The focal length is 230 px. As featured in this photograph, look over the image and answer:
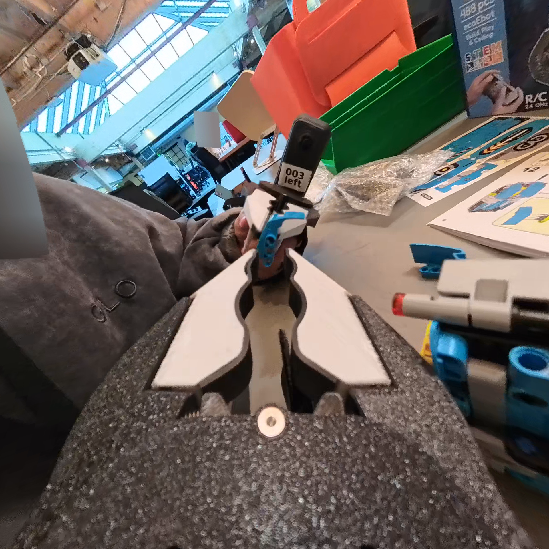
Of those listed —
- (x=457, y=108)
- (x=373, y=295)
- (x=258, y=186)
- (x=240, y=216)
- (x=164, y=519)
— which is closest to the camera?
(x=164, y=519)

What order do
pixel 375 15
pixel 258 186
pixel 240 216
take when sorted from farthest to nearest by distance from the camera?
pixel 375 15, pixel 240 216, pixel 258 186

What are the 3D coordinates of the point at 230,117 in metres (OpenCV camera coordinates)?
(-0.208, -0.734, 1.077)

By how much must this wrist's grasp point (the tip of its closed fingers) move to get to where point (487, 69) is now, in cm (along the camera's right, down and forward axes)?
(28.3, -25.6, 15.2)

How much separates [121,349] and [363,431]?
296 mm

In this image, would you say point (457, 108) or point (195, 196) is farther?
point (195, 196)

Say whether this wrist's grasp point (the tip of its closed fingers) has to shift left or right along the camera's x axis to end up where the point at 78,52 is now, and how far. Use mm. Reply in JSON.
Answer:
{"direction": "left", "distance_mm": 2573}

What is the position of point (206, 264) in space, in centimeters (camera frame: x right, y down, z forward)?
(-10.7, -1.5, 36.1)

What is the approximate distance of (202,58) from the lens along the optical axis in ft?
16.10

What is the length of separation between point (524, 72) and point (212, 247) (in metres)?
0.46

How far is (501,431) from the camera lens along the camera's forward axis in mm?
74

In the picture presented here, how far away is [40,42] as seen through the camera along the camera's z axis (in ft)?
10.48

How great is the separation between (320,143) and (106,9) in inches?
211.53

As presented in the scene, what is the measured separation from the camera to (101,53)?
3.16 metres

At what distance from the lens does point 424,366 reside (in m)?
0.07

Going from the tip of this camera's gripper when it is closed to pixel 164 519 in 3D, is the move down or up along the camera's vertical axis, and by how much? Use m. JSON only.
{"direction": "down", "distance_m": 0.057}

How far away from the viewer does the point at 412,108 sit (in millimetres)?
372

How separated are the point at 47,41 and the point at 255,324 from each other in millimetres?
5424

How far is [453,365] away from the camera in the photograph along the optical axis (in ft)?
0.21

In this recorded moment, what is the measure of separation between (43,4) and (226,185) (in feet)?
13.55

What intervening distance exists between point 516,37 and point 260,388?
478 mm

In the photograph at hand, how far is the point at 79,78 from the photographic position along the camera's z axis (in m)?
3.22

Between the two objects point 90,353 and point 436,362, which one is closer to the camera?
point 436,362

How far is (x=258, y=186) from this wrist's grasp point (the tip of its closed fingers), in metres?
0.15

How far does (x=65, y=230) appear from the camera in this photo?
0.865ft

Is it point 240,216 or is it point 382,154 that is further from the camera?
point 382,154

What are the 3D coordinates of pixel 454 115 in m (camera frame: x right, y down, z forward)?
(0.311, -0.276, 0.398)
